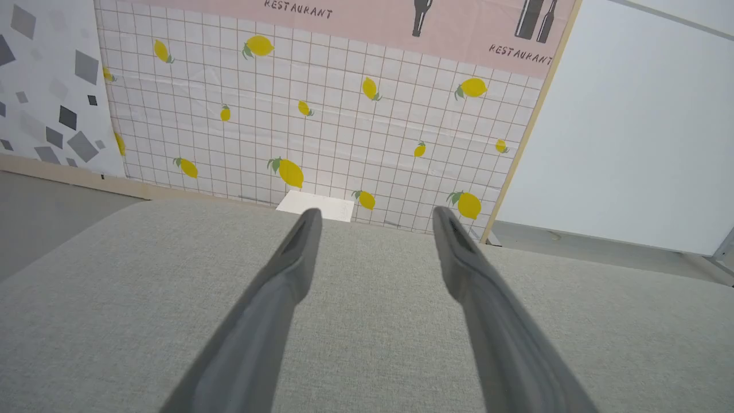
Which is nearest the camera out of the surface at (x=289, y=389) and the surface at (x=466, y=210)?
That's the surface at (x=289, y=389).
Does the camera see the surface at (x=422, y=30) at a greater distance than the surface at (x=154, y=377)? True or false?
True.
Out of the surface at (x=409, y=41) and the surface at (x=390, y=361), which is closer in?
The nearer one is the surface at (x=390, y=361).
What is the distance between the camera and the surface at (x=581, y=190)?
Close to 43.2 inches.
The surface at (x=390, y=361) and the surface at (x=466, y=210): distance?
31.4 inches
